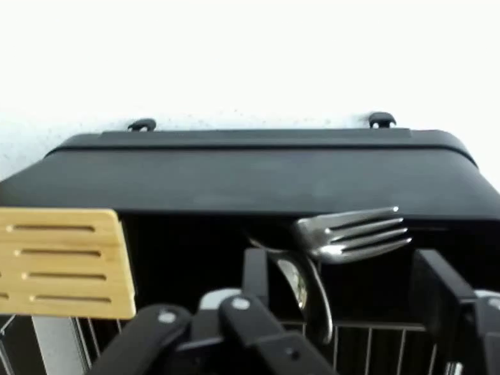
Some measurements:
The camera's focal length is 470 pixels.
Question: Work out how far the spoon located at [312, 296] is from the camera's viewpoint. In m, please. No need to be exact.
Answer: 0.23 metres

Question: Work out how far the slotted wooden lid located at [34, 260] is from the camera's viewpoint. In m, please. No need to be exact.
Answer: 0.24 metres

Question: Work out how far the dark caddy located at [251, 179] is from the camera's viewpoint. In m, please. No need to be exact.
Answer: 0.25 metres

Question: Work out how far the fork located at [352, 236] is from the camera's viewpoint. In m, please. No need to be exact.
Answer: 0.21 metres

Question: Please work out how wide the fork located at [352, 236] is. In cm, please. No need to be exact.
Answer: 2 centimetres

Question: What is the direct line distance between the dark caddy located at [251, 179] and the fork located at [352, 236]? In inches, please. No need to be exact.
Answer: 3 inches

